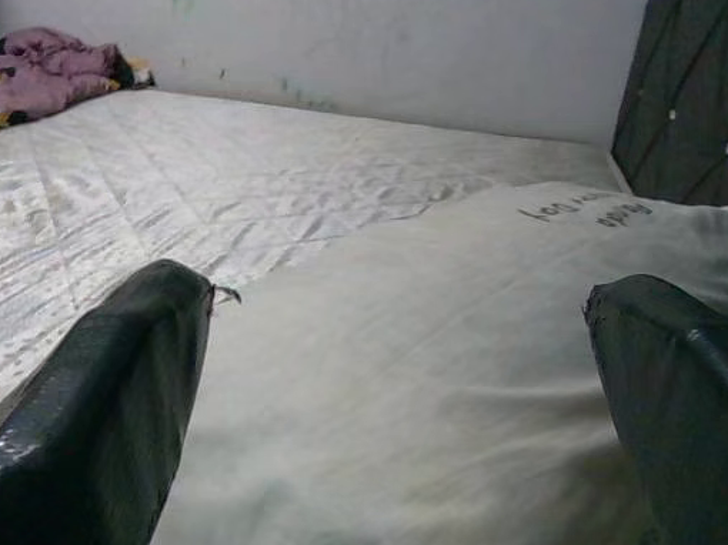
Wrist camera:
Q1. The spot at pixel x=274, y=261 vs the spot at pixel x=467, y=380: is the first one nearer the camera? Write 1 for yes and 0 for no.
A1. 0

Q2. depth of the spot at pixel x=418, y=174
Use cm. A rough figure will do. Use a full sentence.
A2. The depth of the spot at pixel x=418, y=174 is 111 cm.

Q3. Need depth of the spot at pixel x=301, y=411 from the camera. Use cm. A rough figure will do. Use a full sentence.
A3. The spot at pixel x=301, y=411 appears at a camera distance of 30 cm.

Q4. Find the distance between the spot at pixel x=112, y=179 and the camera. Use cm. A rough figure will do. Use a full sentence.
A4. The camera sees the spot at pixel x=112, y=179 at a depth of 96 cm.

